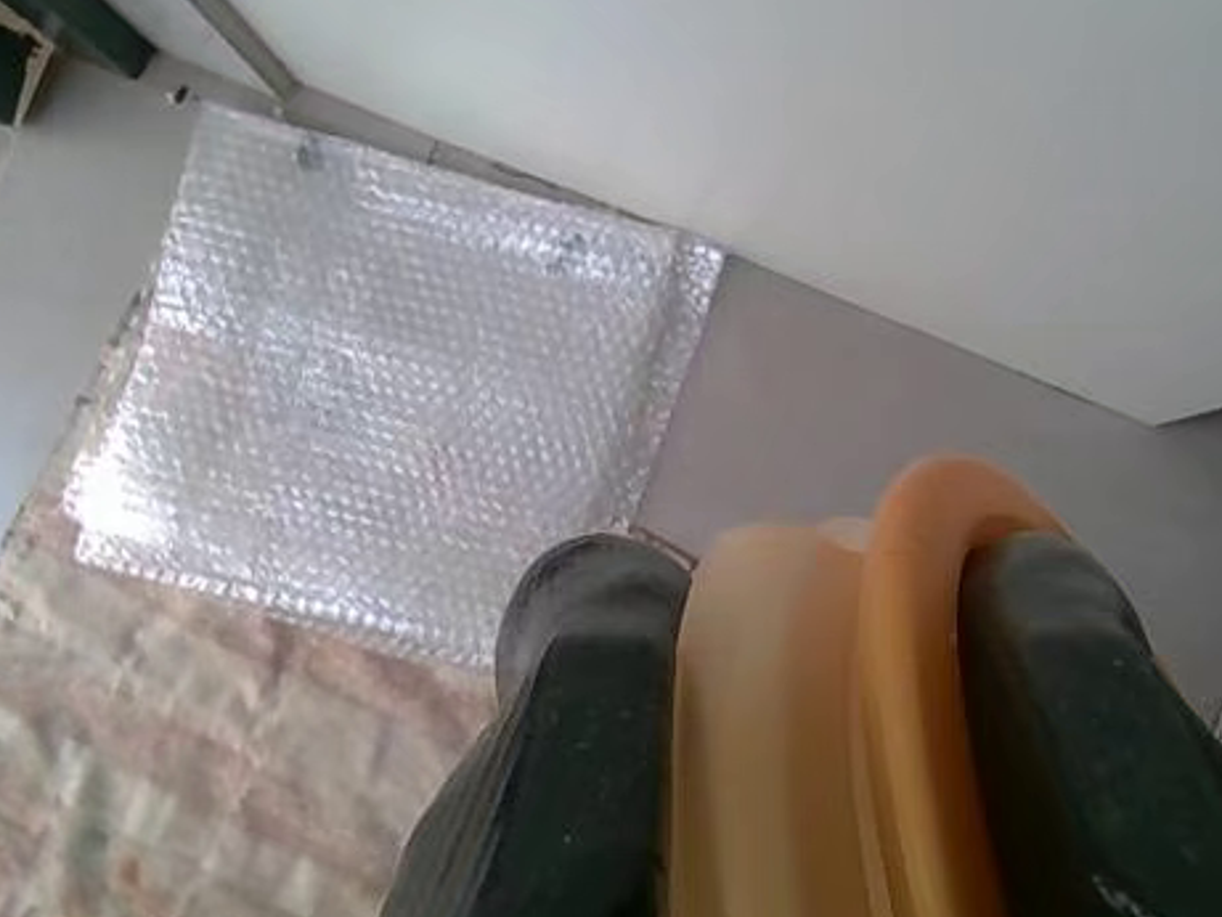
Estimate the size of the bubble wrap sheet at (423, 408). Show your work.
Real size ≈ 30.8 cm
Edge pixels: (147, 330), (647, 473)
Size in pixels = √((647 − 147)² + (473 − 330)²) = 520 px
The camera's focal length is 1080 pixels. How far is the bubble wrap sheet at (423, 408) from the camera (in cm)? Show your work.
Depth = focal length × real size ÷ size in pixels = 1080 × 30.8 ÷ 520 = 64.0 cm
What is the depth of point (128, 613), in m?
0.64
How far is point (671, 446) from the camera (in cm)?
64.1
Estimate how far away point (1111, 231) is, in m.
0.41
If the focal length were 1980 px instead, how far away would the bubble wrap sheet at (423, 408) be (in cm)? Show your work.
Depth = focal length × real size ÷ size in pixels = 1980 × 30.8 ÷ 520 = 117.3 cm
